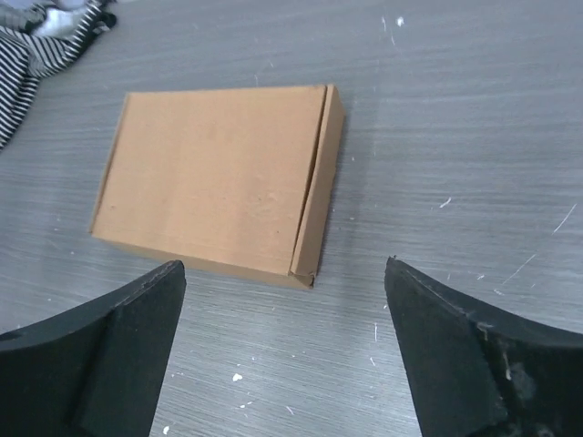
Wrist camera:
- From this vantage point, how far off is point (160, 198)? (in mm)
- Approximately 381mm.
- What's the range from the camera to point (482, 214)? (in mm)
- Roughly 318mm.
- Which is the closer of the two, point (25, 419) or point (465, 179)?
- Going with point (25, 419).
